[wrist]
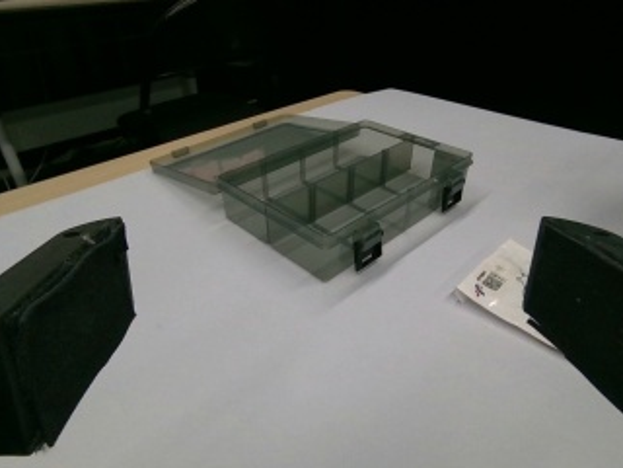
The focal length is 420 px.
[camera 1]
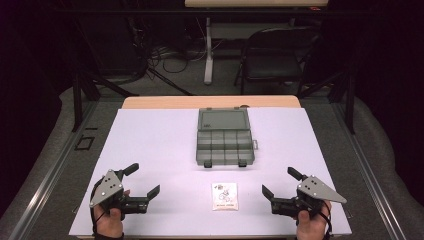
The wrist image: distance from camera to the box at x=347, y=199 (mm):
389
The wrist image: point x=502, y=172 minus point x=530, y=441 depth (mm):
248
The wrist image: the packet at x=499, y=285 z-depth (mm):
288
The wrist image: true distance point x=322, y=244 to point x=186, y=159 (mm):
249
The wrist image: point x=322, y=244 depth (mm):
283
